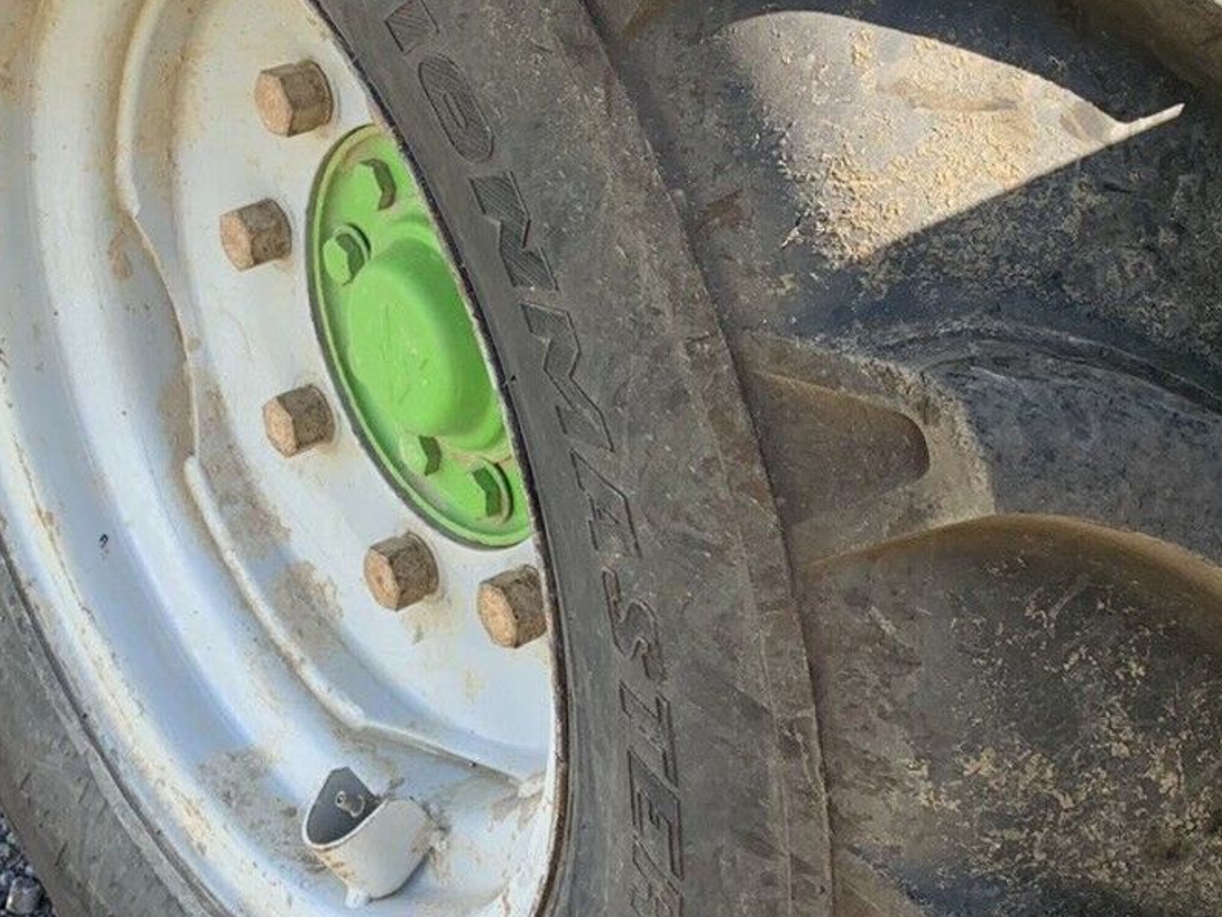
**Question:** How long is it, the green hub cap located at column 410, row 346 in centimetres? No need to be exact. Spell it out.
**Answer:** Nineteen centimetres.

